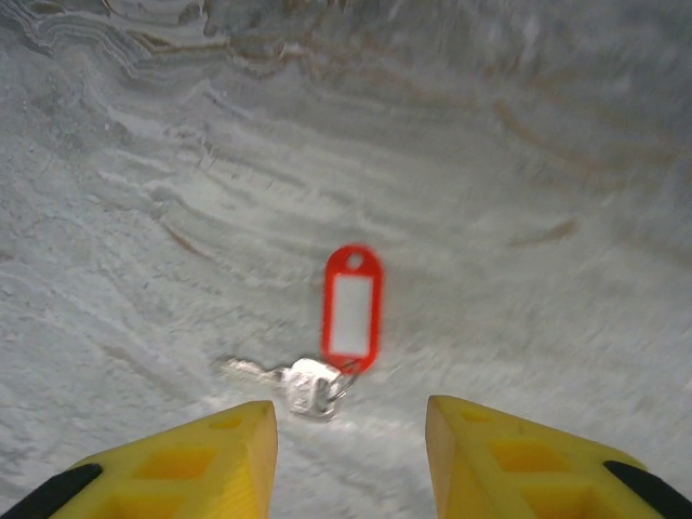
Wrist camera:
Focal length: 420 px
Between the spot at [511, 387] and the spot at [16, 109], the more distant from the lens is the spot at [16, 109].
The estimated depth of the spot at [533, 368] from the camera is 150 millimetres.
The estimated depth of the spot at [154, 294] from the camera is 173 millimetres.
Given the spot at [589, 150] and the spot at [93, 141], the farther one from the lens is the spot at [93, 141].
